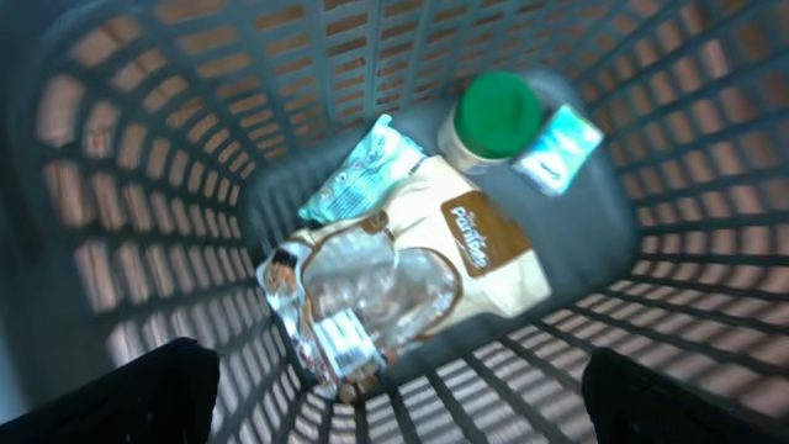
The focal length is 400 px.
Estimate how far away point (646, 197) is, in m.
0.381
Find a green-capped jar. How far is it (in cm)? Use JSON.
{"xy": [496, 116], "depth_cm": 32.2}
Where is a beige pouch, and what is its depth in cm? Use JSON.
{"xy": [475, 252], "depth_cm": 32.8}
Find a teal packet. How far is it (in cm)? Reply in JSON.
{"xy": [358, 173], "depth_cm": 35.3}
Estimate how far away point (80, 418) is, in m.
0.061
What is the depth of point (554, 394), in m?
0.250
